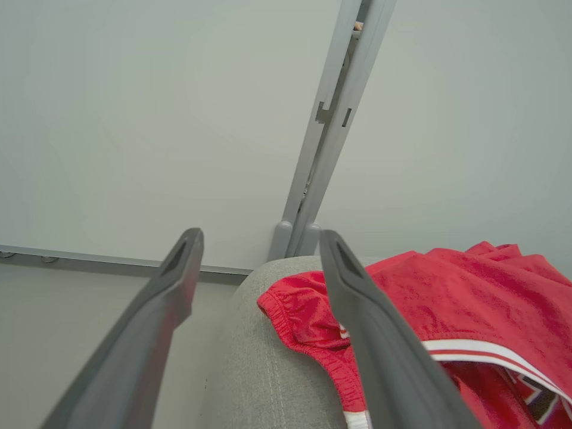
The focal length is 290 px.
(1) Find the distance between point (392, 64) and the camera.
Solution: Roughly 52.5 cm
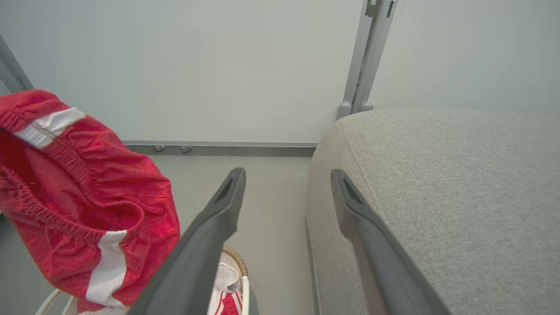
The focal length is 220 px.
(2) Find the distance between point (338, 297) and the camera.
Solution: Roughly 25.6 cm
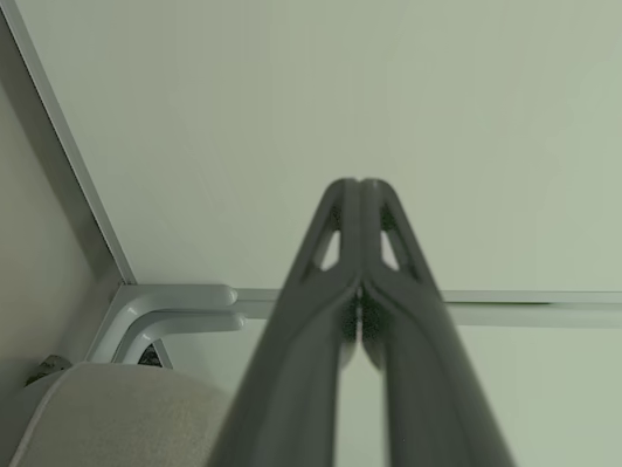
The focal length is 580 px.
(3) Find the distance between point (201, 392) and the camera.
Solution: Roughly 64.8 cm
